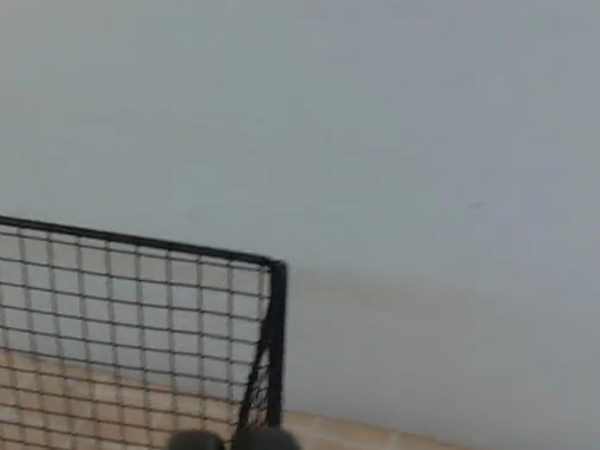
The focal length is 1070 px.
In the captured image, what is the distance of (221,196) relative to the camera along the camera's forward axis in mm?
592

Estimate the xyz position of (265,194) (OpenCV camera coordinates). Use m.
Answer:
(-0.019, -0.017, 0.585)

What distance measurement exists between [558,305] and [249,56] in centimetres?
21.4

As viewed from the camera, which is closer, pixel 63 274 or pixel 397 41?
pixel 397 41

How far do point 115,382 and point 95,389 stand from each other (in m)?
0.015

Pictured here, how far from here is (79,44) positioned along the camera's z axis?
549 millimetres

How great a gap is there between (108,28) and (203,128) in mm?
73

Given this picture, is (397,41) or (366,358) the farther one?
(366,358)

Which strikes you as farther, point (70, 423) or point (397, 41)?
point (70, 423)

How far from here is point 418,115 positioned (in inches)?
21.22

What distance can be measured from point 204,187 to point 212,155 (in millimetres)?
23

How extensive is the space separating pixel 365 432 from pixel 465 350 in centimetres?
8.1

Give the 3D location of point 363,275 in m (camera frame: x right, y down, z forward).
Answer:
(0.035, 0.028, 0.606)

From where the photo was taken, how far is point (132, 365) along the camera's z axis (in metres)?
0.688

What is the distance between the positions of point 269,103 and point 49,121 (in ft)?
0.421

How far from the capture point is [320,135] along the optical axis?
556mm

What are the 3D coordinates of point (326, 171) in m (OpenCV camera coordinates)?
(0.014, -0.028, 0.569)

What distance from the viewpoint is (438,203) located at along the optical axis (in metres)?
0.568

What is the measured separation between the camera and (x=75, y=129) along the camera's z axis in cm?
58.3

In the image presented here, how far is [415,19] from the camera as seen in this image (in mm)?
506

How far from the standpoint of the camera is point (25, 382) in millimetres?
674
